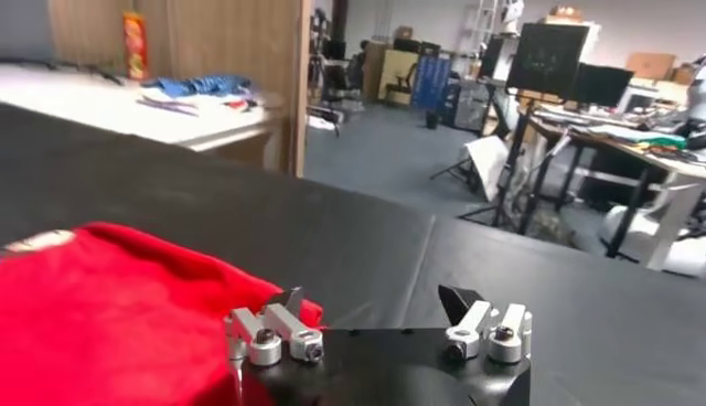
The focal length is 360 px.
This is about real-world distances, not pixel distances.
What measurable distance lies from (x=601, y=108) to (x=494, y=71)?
1427mm

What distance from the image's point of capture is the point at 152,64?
139.0 centimetres

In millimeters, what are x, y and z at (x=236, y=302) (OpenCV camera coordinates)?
(-87, 69, 266)

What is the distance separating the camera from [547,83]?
5.887 feet

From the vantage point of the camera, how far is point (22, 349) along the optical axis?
20.4cm

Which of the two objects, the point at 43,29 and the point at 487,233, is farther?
the point at 43,29

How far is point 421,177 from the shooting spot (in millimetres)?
3342

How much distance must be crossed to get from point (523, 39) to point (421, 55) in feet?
17.38

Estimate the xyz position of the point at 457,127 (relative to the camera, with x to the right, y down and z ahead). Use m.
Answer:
(1.681, -1.343, 5.964)

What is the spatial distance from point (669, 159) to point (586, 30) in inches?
30.34

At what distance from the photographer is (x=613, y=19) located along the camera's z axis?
567.3 centimetres

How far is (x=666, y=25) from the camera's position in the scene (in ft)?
18.11

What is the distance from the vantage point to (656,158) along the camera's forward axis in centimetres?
121.8

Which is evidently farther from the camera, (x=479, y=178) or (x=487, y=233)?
(x=479, y=178)

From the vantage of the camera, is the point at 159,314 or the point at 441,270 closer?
the point at 159,314

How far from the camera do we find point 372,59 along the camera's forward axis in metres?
6.92

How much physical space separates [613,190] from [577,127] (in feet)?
6.02

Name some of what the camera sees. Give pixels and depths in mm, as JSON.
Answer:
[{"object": "red cloth", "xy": [106, 309], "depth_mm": 235}]
